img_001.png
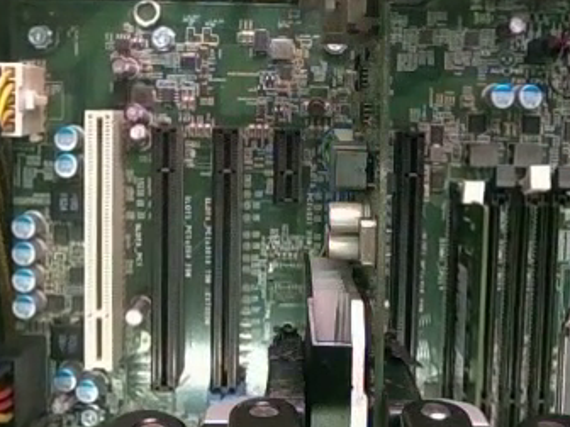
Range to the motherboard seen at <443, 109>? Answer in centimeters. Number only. 22.5
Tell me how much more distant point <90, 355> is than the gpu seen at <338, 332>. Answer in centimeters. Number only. 9.3
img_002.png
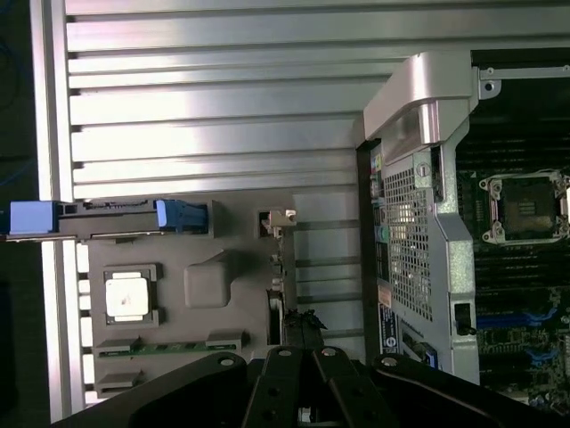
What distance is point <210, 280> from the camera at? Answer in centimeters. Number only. 23.4
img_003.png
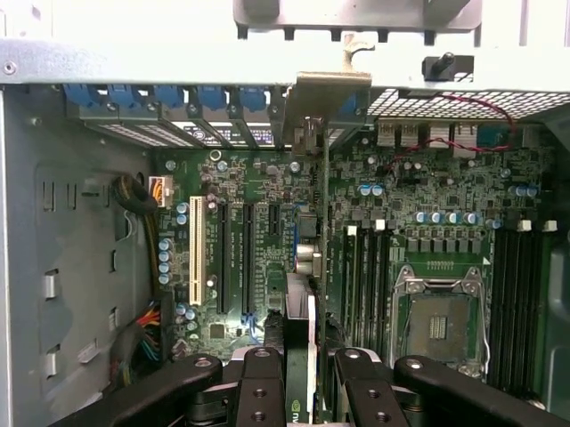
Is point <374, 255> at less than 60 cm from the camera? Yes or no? Yes
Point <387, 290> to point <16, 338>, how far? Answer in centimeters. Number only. 24.0
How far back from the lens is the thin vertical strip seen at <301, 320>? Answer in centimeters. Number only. 13.0
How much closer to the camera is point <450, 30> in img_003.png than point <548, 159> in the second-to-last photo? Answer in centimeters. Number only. 7.6
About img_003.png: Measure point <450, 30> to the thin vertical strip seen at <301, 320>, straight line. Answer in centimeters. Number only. 28.9
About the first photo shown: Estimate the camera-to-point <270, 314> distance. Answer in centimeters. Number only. 23.6
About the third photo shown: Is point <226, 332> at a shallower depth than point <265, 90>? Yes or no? No
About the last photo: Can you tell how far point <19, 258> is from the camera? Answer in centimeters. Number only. 14.7
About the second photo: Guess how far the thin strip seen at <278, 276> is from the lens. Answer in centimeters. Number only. 30.8
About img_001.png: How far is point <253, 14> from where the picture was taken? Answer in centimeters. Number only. 22.2
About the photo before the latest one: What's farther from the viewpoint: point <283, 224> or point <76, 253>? point <76, 253>
